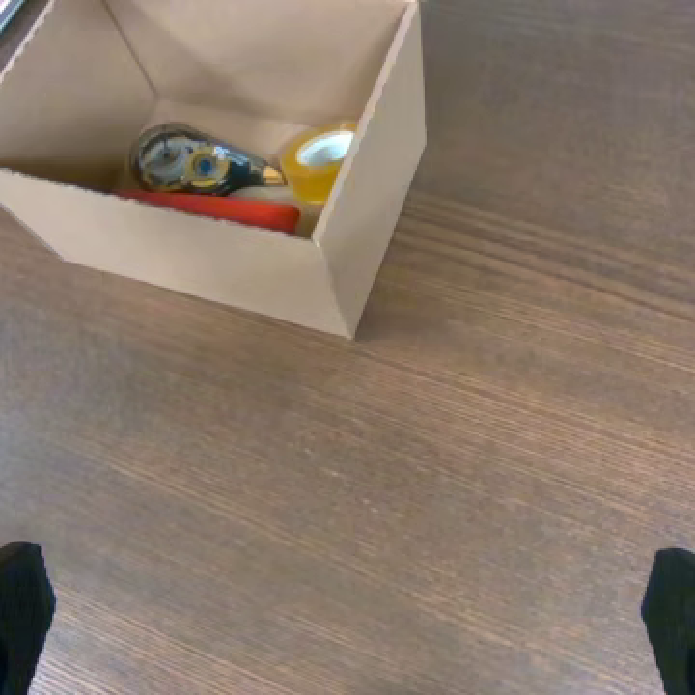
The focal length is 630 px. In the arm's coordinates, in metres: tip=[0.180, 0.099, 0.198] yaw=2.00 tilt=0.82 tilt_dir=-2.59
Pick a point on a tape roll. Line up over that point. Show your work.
Tape roll: pixel (313, 153)
Where the gripper would land: (413, 590)
Error right in the image: about -0.048 m
Error up in the image: about 0.235 m
Image right, in the arm's axes = (cos(yaw), sin(yaw)) = (cos(2.00), sin(2.00)) = (-0.416, 0.909)
Image up, in the arm's axes = (-sin(yaw), cos(yaw)) = (-0.909, -0.416)
Move = error right * image right + error up * image up = -0.048 * (-0.416, 0.909) + 0.235 * (-0.909, -0.416) = (-0.194, -0.141) m
Goal = tip + move = (0.180, 0.099) + (-0.194, -0.141) = (-0.014, -0.042) m
Length of the move = sqrt((-0.194)^2 + (-0.141)^2) = 0.240 m
Lined up already (within 0.02 m)? 0.240 >= 0.02, so no
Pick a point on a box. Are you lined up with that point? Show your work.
Box: pixel (253, 68)
Where the gripper would land: (413, 590)
Error right in the image: about -0.081 m
Error up in the image: about 0.282 m
Image right, in the arm's axes = (cos(yaw), sin(yaw)) = (cos(2.00), sin(2.00)) = (-0.416, 0.909)
Image up, in the arm's axes = (-sin(yaw), cos(yaw)) = (-0.909, -0.416)
Move = error right * image right + error up * image up = -0.081 * (-0.416, 0.909) + 0.282 * (-0.909, -0.416) = (-0.223, -0.191) m
Goal = tip + move = (0.180, 0.099) + (-0.223, -0.191) = (-0.043, -0.092) m
Length of the move = sqrt((-0.223)^2 + (-0.191)^2) = 0.294 m
Lined up (within 0.02 m)? 0.294 >= 0.02, so no
